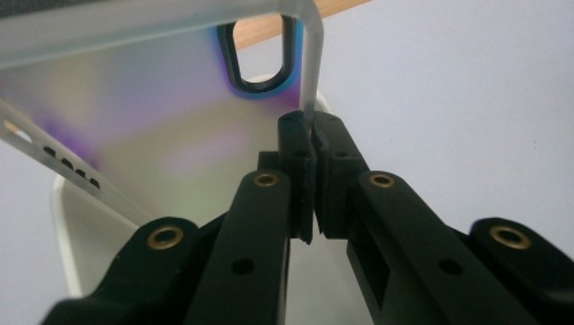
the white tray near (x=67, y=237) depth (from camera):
172 mm
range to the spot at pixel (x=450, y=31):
242 mm
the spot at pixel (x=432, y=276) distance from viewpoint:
52 mm
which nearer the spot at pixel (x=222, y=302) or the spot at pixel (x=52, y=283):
the spot at pixel (x=222, y=302)
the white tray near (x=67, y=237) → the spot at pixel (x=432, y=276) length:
198 mm
